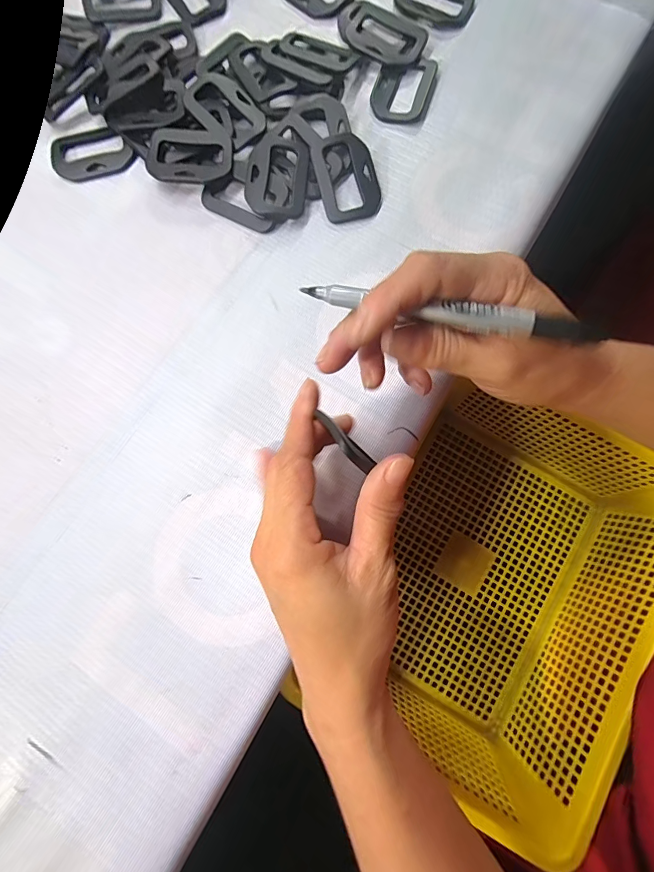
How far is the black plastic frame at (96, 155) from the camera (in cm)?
29.9
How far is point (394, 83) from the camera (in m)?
0.300
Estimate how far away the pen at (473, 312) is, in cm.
16.7
